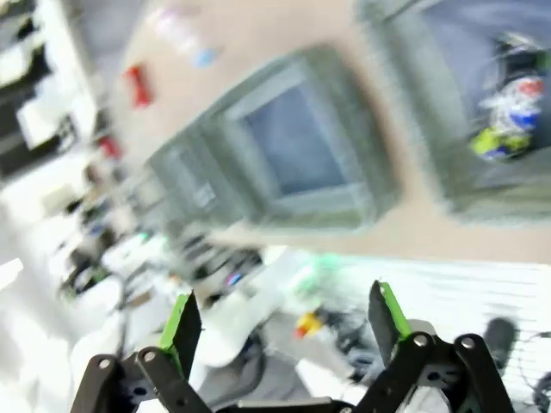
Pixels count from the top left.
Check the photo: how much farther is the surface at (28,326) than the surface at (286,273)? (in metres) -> 1.943 meters.
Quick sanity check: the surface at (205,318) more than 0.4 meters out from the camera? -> Yep.
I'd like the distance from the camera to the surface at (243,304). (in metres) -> 0.804 meters.
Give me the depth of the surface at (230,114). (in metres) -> 0.516 meters.
